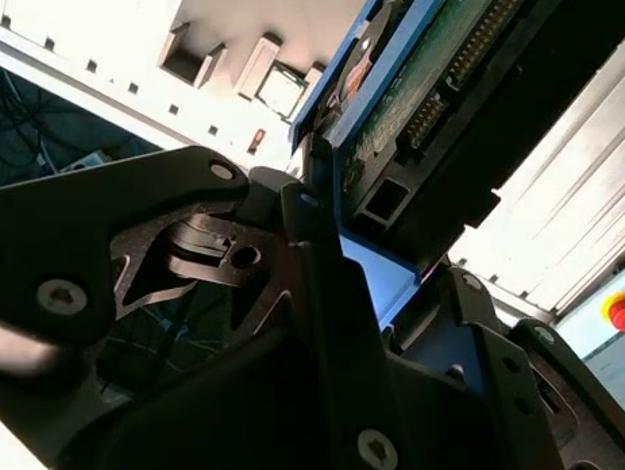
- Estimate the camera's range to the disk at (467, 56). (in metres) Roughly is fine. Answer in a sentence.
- The distance from the camera to the disk at (467, 56) is 0.11 m.
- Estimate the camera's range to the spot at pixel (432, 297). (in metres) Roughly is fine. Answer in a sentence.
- The distance from the camera to the spot at pixel (432, 297) is 0.13 m.
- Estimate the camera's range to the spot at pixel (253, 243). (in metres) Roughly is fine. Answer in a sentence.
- The distance from the camera to the spot at pixel (253, 243) is 0.11 m.
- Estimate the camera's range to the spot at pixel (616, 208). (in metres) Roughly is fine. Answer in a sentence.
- The distance from the camera to the spot at pixel (616, 208) is 0.50 m.
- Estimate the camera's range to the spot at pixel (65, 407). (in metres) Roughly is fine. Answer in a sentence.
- The distance from the camera to the spot at pixel (65, 407) is 0.07 m.
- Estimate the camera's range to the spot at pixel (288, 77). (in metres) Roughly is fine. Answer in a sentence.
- The distance from the camera to the spot at pixel (288, 77) is 0.45 m.
